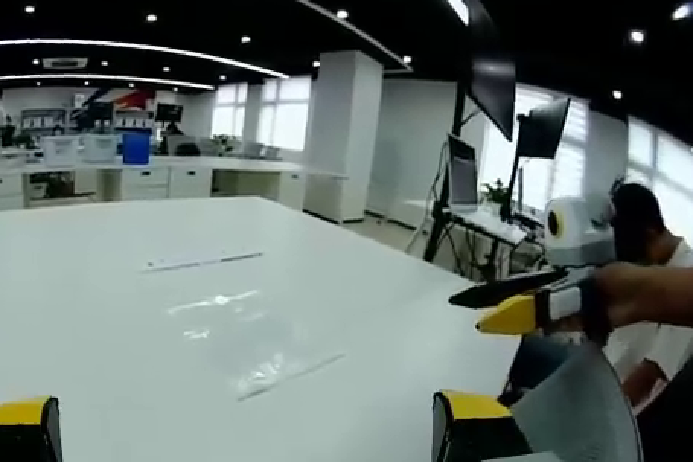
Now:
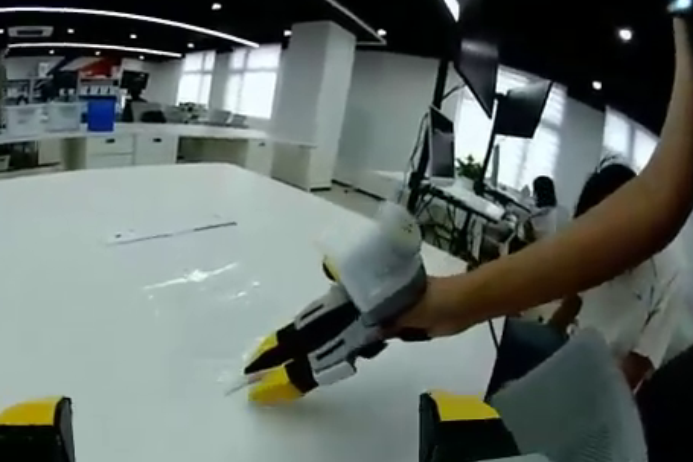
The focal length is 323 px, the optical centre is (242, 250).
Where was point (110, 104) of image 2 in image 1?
[145, 136]
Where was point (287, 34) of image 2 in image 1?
[316, 64]
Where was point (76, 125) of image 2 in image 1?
[112, 157]
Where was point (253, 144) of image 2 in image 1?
[286, 176]
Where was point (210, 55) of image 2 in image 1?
[243, 87]
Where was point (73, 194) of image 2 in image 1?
[109, 224]
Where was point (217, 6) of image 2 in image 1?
[246, 39]
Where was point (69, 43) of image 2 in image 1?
[103, 75]
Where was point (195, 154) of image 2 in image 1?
[229, 187]
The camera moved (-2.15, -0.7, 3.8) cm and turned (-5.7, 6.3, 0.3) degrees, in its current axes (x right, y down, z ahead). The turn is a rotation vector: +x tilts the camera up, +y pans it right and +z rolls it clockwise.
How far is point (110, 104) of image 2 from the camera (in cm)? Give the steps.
In image 1: (145, 136)
Lens distortion: too large to triangulate
Depth ≈ 217.7 cm
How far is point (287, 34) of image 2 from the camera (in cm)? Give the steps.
In image 1: (316, 64)
Lens distortion: too large to triangulate
Depth ≈ 471.1 cm
